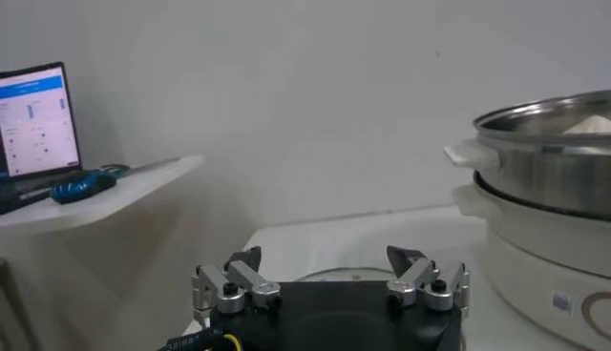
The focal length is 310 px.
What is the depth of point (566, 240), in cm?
28.7
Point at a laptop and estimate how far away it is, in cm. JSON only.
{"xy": [39, 144], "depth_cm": 70.1}
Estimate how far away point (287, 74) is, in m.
0.678
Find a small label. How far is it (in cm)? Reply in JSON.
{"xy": [560, 299], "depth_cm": 30.6}
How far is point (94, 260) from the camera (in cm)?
89.5
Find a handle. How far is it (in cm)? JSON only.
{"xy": [468, 154], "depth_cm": 35.8}
